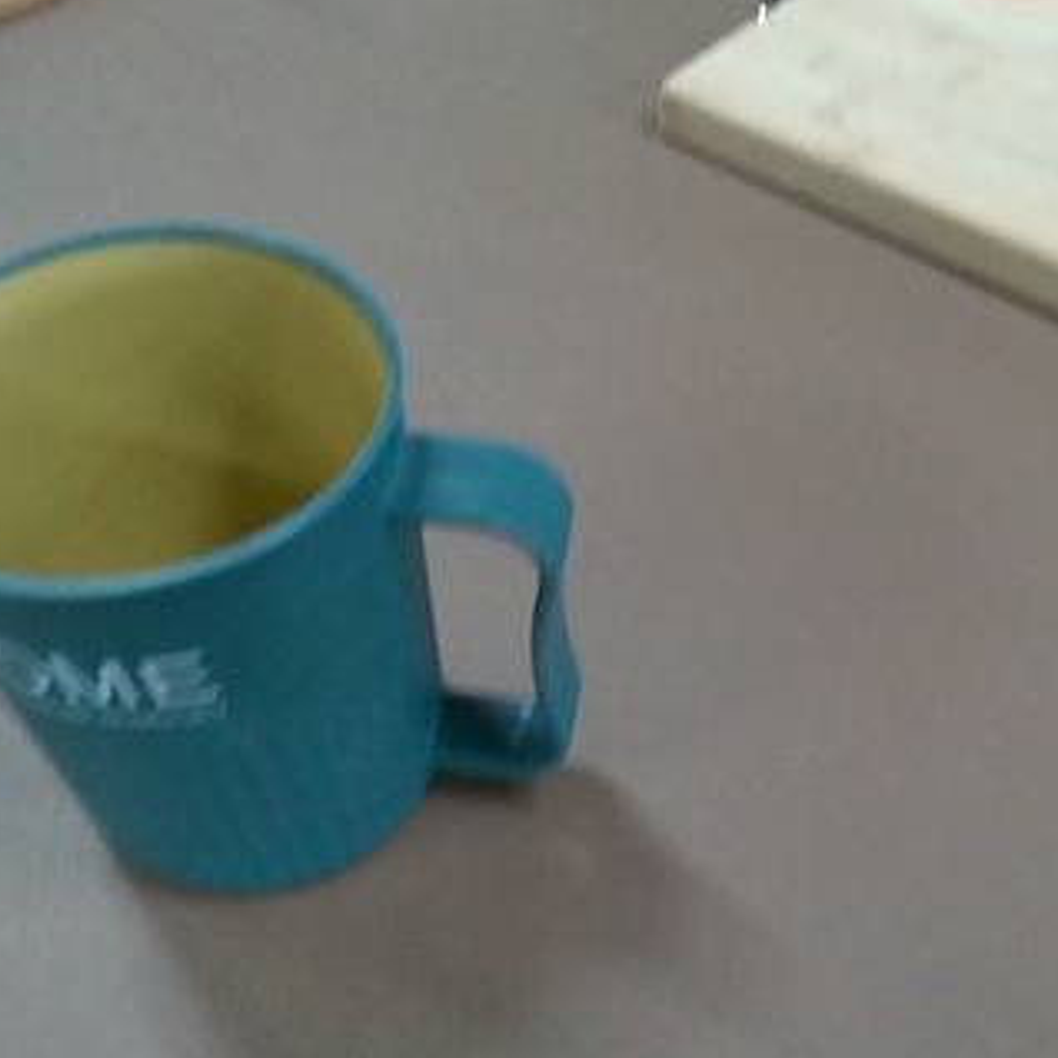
To pick up the cup near (x=174, y=593), how wide is it across? Measure in cm. Just about 7.7 cm.
From this vantage point, how far off is the cup near (x=174, y=593)? Measure in cm. Maybe 17.7 cm.
Please tell me how long the cup near (x=174, y=593) is. Measure in cm. Approximately 11.7 cm.
